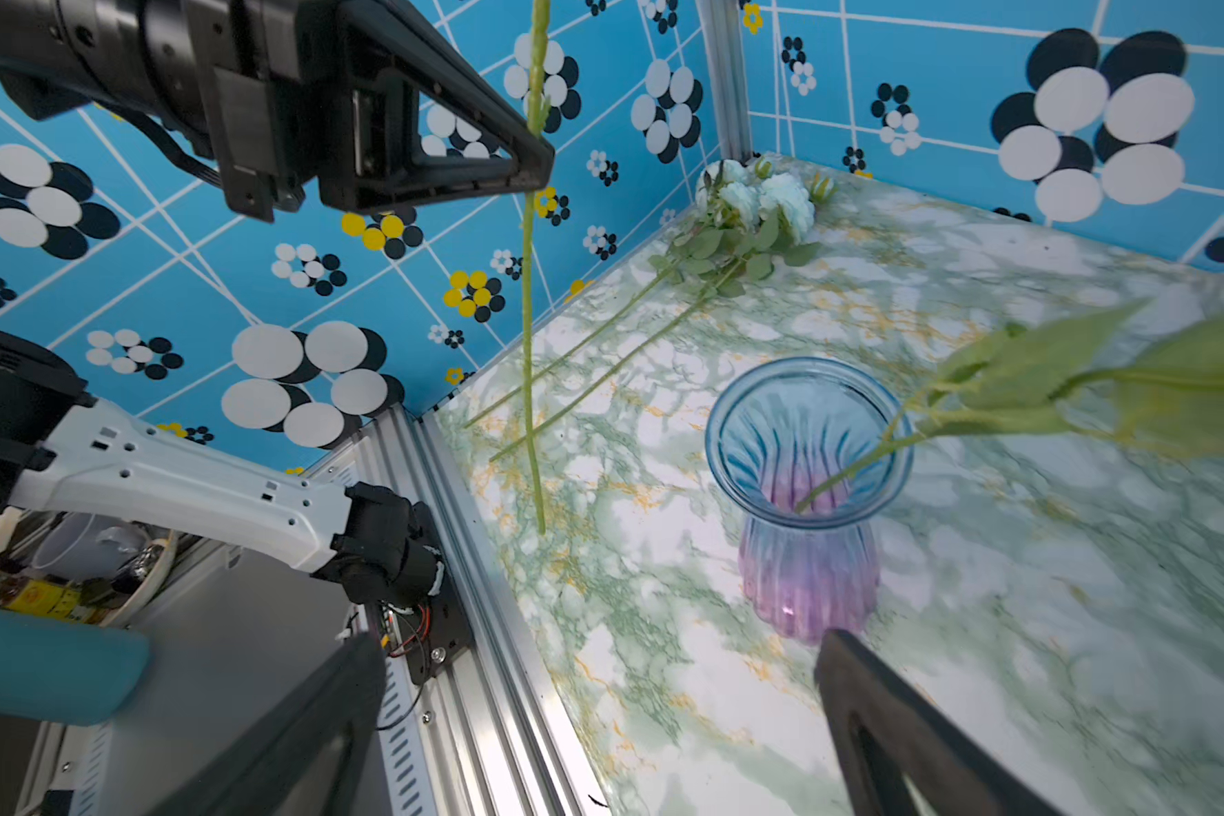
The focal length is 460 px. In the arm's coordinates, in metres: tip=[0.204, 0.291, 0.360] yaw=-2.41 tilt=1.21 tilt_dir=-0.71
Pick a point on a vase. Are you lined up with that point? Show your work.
Vase: pixel (803, 412)
Spot straight below the gripper: (736, 786)
Error right in the picture ≈ 0.087 m
Error up in the picture ≈ 0.153 m
Picture right, in the arm's axes = (cos(yaw), sin(yaw)) = (cos(-2.41), sin(-2.41)) = (-0.744, -0.668)
Picture up, in the arm's axes = (-sin(yaw), cos(yaw)) = (0.668, -0.744)
Move = error right · picture right + error up · picture up = 0.087 · (-0.744, -0.668) + 0.153 · (0.668, -0.744) = (0.037, -0.172) m
New position = tip + move = (0.204, 0.291) + (0.037, -0.172) = (0.241, 0.119) m
Distance to move = √(0.037² + (-0.172)²) = 0.176 m
Lined up (within 0.02 m)? 0.176 ≥ 0.02, so no
